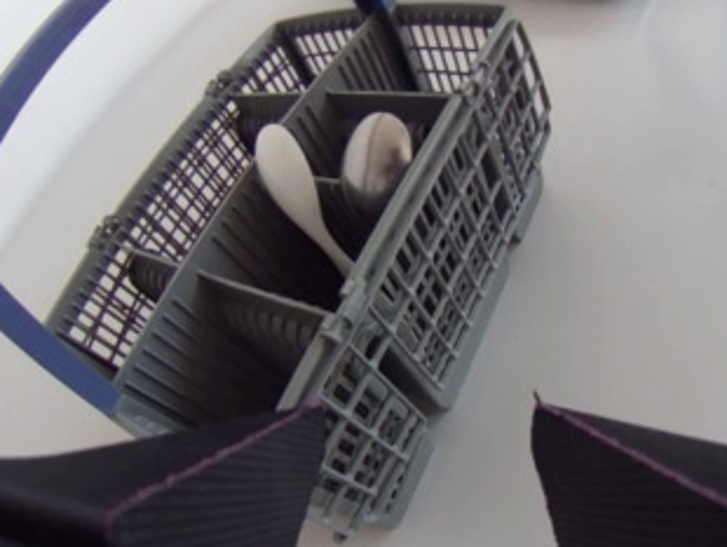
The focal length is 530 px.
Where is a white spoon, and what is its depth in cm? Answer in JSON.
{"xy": [284, 167], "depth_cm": 19.5}
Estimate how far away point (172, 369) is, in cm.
18.5
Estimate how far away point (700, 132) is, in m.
0.29
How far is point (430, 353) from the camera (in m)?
0.21
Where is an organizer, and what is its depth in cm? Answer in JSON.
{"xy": [216, 327], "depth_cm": 20.2}
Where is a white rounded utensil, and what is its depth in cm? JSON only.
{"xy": [378, 153], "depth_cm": 18.0}
